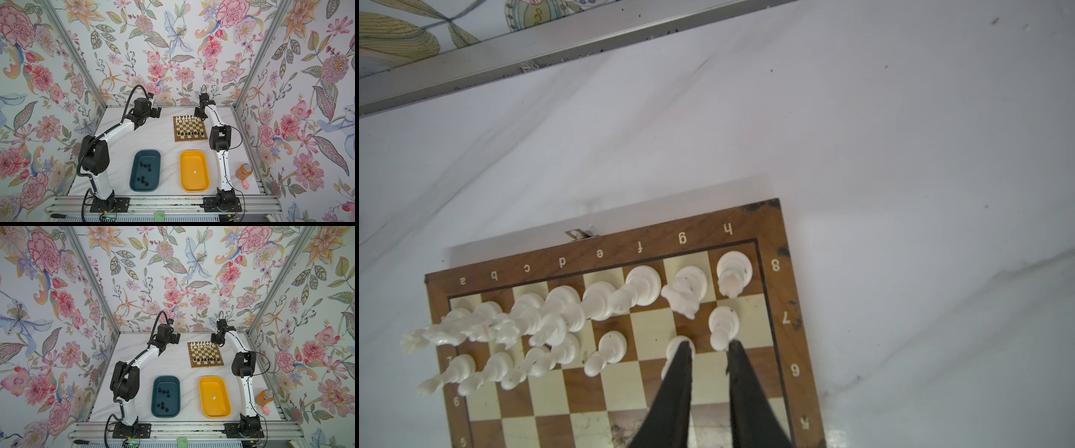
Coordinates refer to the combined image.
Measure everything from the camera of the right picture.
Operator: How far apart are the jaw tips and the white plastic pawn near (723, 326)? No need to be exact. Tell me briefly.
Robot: Measured from the fingertips, the white plastic pawn near (723, 326) is 3 cm away.
